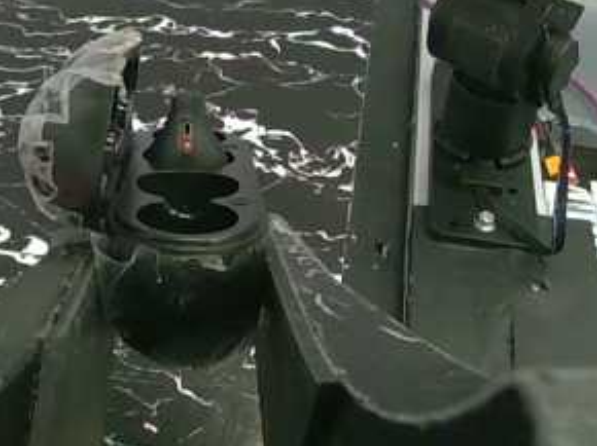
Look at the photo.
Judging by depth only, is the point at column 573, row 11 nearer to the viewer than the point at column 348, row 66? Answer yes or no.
yes
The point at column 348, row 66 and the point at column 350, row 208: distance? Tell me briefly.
16.3 cm
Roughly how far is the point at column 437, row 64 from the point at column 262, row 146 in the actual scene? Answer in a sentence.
I'd say 17.3 cm.
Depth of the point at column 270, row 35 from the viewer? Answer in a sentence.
I'd say 70.8 cm.
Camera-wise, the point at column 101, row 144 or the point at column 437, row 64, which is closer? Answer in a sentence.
The point at column 101, row 144 is the nearer one.
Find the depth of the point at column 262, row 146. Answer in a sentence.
I'd say 60.7 cm.
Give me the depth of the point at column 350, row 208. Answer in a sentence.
It's 57.4 cm away.
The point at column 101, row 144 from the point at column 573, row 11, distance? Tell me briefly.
Best guess: 45.4 cm.
